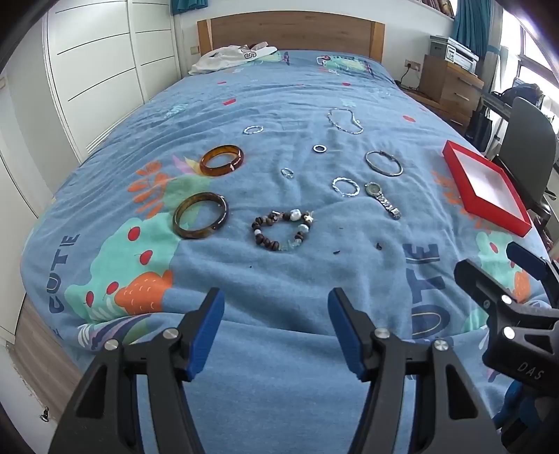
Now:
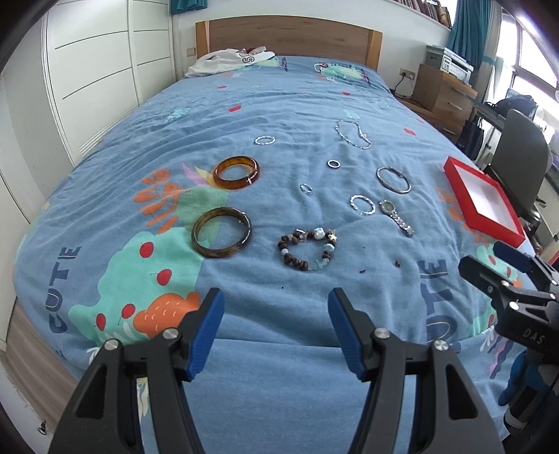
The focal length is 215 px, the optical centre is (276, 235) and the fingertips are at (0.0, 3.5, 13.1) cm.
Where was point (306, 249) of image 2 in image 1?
[281, 231]
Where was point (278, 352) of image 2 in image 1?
[248, 335]
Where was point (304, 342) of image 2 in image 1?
[269, 323]
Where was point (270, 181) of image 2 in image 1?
[252, 167]
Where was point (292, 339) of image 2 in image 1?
[256, 319]
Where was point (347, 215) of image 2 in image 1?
[327, 197]
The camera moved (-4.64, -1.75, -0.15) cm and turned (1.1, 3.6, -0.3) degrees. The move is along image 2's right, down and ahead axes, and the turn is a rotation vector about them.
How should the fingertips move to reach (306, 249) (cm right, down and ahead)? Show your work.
In image 1: (281, 231)
Lens distortion: small
With the camera's turn undone = (281, 231) rotated by (-1.1, -3.6, 0.3) degrees = (267, 235)
Disparity in x = 267 - 306 = -39 px
Pixels from centre = 267 - 276 = -9 px
Depth = (focal length × move right - pixels from centre × move ahead) / disparity = (215 × (-4.64) - (-9) × (-0.15)) / (-39) = (-997.6 - 1.35) / (-39) = -998.95 / (-39) = 25.6 cm
Right of the camera = (x - centre x) × depth / focal length = (306 - 276) × 25.6 / 215 = 3.6 cm
Down from the camera = (y - centre y) × depth / focal length = (249 - 235) × 25.6 / 215 = 1.7 cm
Offset = (right, down, depth) - fingertips = (3.6, 1.7, 25.6) - (0.0, 3.5, 13.1) = (3.6, -1.8, 12.5) cm
Would the fingertips close on that exact spot? no
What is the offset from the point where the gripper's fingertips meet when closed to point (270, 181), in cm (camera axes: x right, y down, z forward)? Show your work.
In image 1: (252, 167)
Lens distortion: small
With the camera's turn undone = (252, 167) rotated by (-1.1, -3.6, 0.3) degrees = (239, 171)
Disparity in x = 239 - 270 = -31 px
Pixels from centre = 239 - 276 = -37 px
Depth = (focal length × move right - pixels from centre × move ahead) / disparity = (215 × (-4.64) - (-37) × (-0.15)) / (-31) = (-997.6 - 5.55) / (-31) = -1003.15 / (-31) = 32.4 cm
Right of the camera = (x - centre x) × depth / focal length = (270 - 276) × 32.4 / 215 = -0.9 cm
Down from the camera = (y - centre y) × depth / focal length = (181 - 235) × 32.4 / 215 = -8.1 cm
Offset = (right, down, depth) - fingertips = (-0.9, -8.1, 32.4) - (0.0, 3.5, 13.1) = (-0.9, -11.6, 19.3) cm
Would the fingertips close on that exact spot? no
